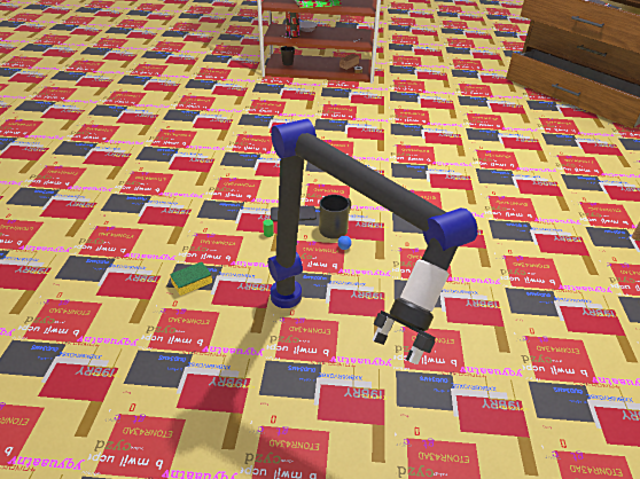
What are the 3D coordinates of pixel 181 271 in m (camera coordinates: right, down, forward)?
(-0.385, 0.088, 1.465)

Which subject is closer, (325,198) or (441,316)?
(441,316)

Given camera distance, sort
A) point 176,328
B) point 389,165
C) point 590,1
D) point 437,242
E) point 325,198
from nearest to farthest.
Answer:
point 437,242 → point 176,328 → point 325,198 → point 389,165 → point 590,1

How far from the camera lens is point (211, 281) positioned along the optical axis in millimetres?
1474

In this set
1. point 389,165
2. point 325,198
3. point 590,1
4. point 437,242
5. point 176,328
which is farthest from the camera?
point 590,1

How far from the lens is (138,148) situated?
2.032m

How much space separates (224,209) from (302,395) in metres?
0.766

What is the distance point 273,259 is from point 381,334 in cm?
46.9

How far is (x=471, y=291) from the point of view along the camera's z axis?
1.469 meters

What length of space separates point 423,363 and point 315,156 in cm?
59.9

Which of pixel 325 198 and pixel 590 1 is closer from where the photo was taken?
pixel 325 198

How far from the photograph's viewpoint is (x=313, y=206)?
1.750 metres

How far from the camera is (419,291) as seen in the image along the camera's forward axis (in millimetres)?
894

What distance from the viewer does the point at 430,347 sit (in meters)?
0.882

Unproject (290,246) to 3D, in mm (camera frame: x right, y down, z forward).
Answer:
(-71, 18, 1270)

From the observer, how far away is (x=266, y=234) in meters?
1.630

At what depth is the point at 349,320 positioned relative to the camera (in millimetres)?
1380

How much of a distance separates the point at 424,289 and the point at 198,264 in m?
0.792

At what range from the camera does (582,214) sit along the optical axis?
1757 millimetres

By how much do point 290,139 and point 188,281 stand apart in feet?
1.969

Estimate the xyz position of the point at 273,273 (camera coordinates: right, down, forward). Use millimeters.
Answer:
(-120, 88, 1349)

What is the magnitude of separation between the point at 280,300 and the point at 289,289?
0.129 feet
